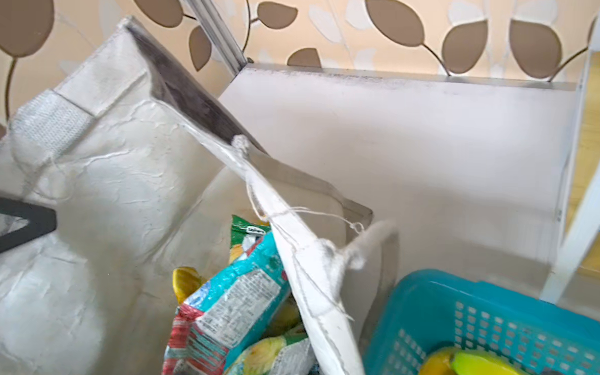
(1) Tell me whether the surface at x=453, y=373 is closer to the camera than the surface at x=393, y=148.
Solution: yes
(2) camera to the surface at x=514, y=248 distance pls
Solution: about 35.1 cm
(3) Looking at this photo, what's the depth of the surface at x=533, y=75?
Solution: about 48.5 cm
